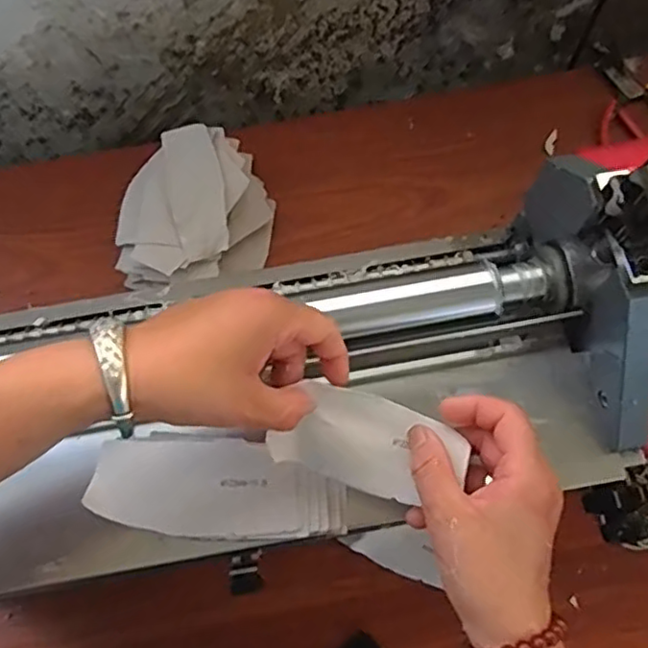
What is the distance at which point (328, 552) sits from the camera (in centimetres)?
57.8

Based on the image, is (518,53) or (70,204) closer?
(70,204)

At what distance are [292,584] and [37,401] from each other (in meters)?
0.367

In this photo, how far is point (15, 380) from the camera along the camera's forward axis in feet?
0.940

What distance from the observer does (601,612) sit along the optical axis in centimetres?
55.0

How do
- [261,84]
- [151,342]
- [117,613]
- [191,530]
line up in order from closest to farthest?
[151,342] → [191,530] → [117,613] → [261,84]

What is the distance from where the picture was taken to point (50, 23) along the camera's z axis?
67.1 centimetres

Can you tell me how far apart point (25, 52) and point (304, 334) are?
556 millimetres

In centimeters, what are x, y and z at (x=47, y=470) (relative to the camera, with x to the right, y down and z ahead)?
(-25.1, 13.3, 58.9)

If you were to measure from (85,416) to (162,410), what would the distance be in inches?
1.30

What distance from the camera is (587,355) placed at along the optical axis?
1.409 feet

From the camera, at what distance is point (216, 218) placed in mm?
617

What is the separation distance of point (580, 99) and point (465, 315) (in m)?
0.441

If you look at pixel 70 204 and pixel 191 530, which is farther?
pixel 70 204

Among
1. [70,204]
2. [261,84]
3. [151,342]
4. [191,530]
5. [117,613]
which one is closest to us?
[151,342]

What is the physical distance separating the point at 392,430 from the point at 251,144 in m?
0.447

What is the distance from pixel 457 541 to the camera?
31.9cm

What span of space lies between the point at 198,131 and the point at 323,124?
0.522 feet

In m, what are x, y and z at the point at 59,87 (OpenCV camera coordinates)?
(-0.304, -0.271, 0.755)

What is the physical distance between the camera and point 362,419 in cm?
37.1

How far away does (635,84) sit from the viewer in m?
0.724

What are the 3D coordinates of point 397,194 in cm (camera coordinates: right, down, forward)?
(7.8, -13.7, 69.1)

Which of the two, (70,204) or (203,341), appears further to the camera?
(70,204)
